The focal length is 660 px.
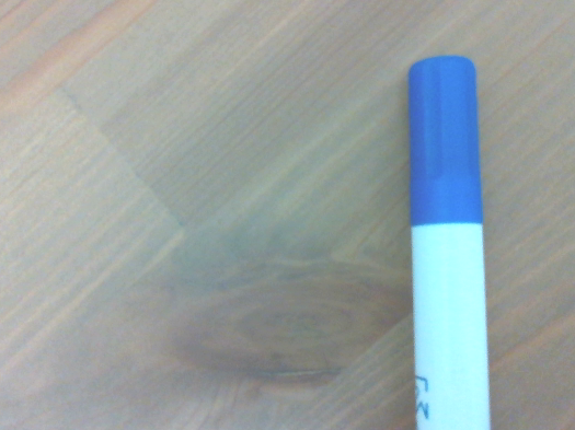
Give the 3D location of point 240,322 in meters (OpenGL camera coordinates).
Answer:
(-0.011, -0.025, -0.157)

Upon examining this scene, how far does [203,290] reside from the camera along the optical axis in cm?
15.8

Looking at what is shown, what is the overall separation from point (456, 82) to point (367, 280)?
0.162 ft

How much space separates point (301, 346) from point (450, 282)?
0.128 ft

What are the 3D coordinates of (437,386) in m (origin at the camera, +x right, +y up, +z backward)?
(0.031, -0.035, -0.136)

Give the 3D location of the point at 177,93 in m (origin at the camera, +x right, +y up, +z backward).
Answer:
(-0.027, 0.029, -0.162)

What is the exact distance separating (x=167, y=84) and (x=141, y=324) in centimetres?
5.8

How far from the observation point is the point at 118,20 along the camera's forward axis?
16.4 cm

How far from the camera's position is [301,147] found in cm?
16.0

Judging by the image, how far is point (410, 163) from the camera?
153 millimetres

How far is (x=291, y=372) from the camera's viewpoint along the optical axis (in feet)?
0.509

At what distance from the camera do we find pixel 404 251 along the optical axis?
157 millimetres

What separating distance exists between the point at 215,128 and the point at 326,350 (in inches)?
2.34

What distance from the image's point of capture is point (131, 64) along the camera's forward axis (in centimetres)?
16.3

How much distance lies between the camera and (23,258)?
160 mm

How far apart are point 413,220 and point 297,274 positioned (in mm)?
31

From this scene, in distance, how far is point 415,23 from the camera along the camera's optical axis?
0.161 meters

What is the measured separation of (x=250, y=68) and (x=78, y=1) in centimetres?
4.5
